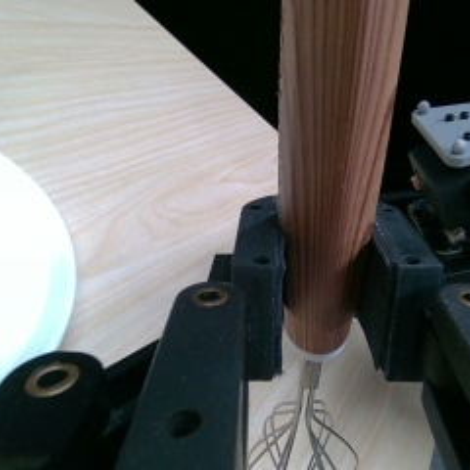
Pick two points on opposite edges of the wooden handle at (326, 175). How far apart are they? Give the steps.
Real size ≈ 2.0 cm
Endpoints: (278, 174), (380, 178)
Size in the image = √((380 - 278)² + (178 - 174)²) = 102 px
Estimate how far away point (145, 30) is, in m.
0.479
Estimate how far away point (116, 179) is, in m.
0.304
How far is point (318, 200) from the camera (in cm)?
8.4
